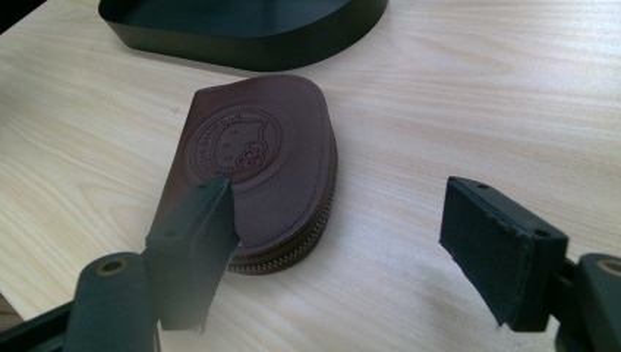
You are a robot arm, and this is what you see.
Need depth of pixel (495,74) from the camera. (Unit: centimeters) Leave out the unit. 18.0
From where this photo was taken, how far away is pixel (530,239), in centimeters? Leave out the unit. 6.5
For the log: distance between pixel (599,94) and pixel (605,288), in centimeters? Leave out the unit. 15.0
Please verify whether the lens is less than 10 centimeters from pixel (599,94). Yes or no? no
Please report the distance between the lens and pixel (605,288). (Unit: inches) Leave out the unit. 2.2
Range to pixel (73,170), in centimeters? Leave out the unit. 22.9
